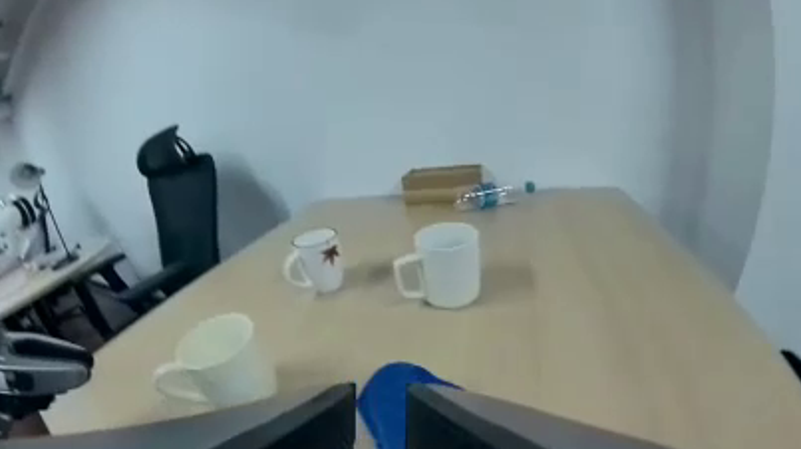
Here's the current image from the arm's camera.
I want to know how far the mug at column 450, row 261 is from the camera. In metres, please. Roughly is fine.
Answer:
0.37 m
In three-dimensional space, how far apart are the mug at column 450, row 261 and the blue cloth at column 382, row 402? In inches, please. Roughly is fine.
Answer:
7 in
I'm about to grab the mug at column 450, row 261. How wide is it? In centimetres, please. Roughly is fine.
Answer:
11 cm
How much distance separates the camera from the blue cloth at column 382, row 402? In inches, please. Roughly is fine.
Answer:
11 in
